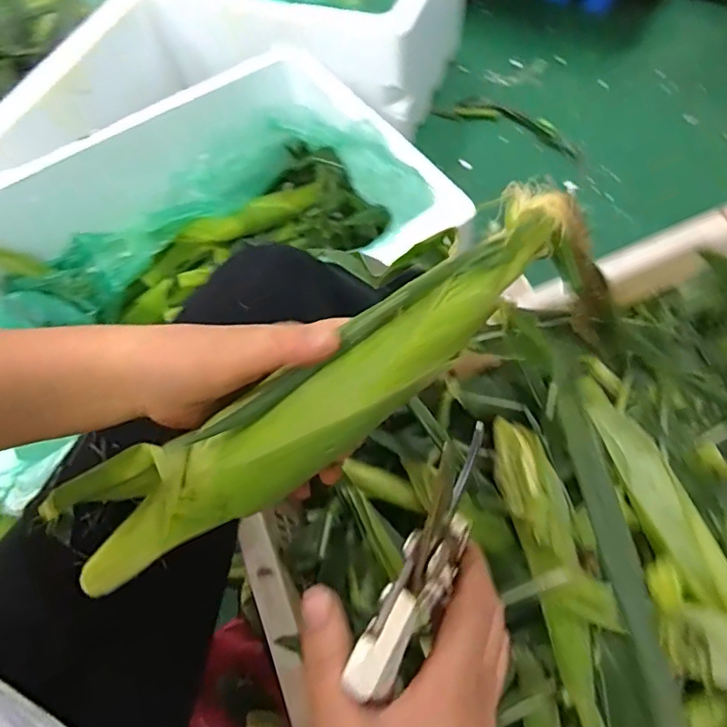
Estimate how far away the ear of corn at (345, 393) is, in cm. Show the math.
Edges: (83, 568), (585, 234)
Actual size ≈ 33.1 cm
Size in the image = √((585 − 83)² + (568 − 234)²) = 603 px
Focal length ≈ 530 px
Distance = focal length × actual size ÷ size in the image = 530 × 33.1 ÷ 603 = 29.1 cm
